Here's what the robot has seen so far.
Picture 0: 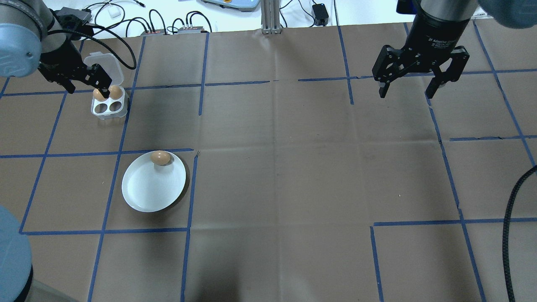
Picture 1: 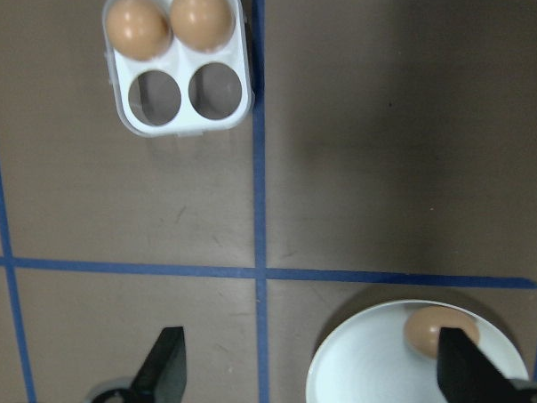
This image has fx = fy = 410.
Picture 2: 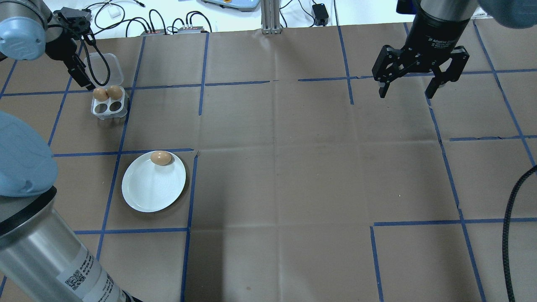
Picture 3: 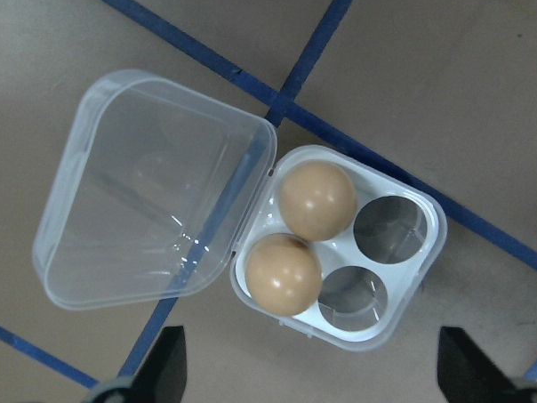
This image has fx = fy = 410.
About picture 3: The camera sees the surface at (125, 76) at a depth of 244 mm.
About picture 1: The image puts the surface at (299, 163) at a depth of 334 mm.
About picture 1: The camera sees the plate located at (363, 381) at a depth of 362 mm.
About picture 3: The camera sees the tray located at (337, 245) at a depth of 236 mm.
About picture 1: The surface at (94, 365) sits 398 mm from the camera.
